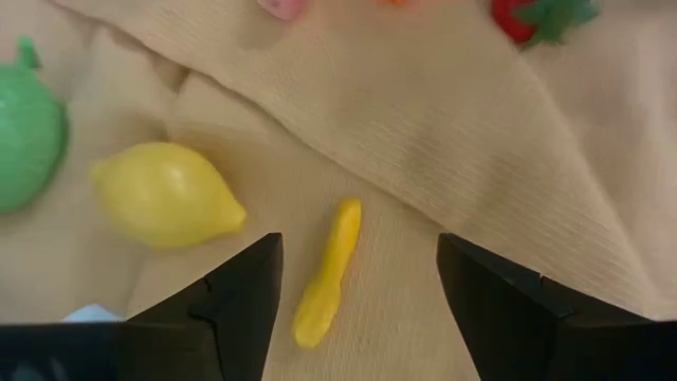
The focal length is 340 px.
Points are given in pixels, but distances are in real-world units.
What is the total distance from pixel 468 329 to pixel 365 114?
0.099 m

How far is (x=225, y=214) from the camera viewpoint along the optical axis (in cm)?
14.6

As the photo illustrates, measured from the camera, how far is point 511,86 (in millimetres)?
146

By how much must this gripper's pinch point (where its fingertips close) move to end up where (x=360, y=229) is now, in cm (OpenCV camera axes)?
(0.0, -0.1, 4.4)

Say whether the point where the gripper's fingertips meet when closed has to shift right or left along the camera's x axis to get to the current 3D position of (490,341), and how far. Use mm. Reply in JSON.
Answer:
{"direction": "right", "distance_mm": 25}

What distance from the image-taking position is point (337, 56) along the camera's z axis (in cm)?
16.7

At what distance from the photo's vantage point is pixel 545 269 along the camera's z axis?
0.436 feet

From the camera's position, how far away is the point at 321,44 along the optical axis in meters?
0.169

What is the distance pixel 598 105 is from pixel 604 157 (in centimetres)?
2.5

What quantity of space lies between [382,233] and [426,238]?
19 mm

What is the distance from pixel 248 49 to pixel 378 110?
7.1cm

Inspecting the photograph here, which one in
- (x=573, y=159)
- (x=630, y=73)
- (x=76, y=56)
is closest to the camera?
(x=573, y=159)

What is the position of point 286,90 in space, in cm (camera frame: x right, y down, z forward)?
(-2.4, -4.6, 16.0)

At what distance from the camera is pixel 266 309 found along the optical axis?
0.276 feet

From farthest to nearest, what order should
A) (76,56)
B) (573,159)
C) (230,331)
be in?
1. (76,56)
2. (573,159)
3. (230,331)

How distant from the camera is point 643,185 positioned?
14.9cm

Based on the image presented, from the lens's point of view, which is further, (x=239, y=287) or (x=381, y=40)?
(x=381, y=40)

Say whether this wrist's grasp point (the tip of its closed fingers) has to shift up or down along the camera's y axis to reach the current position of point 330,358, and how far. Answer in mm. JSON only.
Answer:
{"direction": "down", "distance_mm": 53}

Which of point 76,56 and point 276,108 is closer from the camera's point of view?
point 276,108

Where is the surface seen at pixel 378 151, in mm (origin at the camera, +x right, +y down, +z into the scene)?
(18, -17, 151)

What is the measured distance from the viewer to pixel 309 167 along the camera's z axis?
156mm

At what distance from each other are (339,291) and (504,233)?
0.235ft

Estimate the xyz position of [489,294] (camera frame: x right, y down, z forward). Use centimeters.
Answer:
(3.5, 2.4, 7.9)

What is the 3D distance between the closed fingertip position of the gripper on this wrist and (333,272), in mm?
41

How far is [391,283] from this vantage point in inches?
5.88

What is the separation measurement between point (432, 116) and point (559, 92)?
6.4 centimetres
